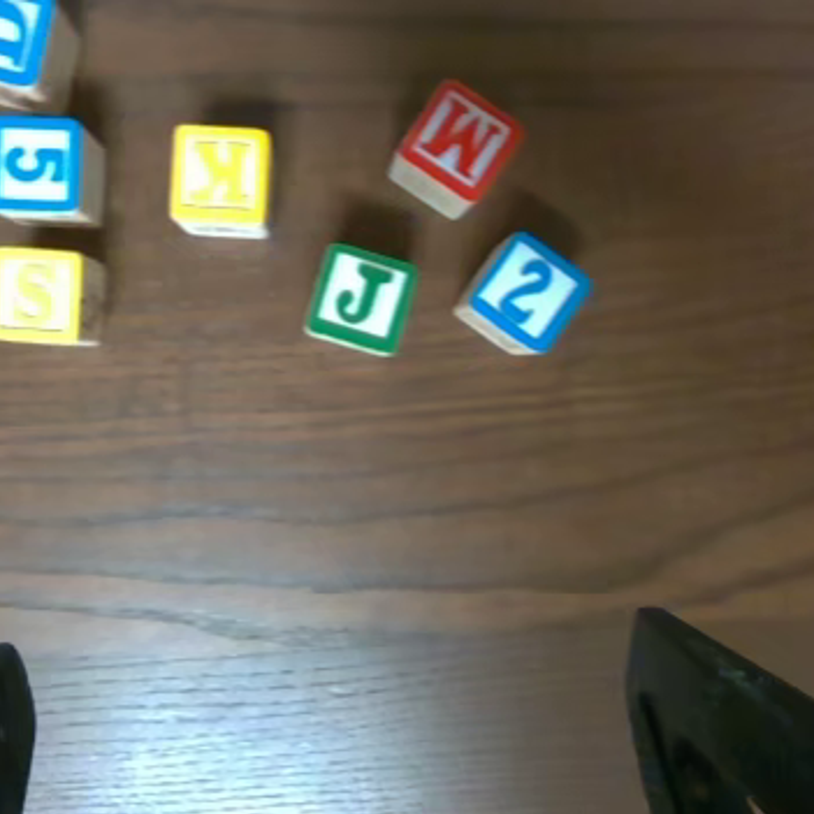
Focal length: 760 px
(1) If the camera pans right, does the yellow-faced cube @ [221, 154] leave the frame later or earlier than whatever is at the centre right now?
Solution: earlier
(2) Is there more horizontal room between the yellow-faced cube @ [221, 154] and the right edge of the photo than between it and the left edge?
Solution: yes
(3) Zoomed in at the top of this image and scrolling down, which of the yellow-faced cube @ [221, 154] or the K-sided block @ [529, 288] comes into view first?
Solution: the yellow-faced cube
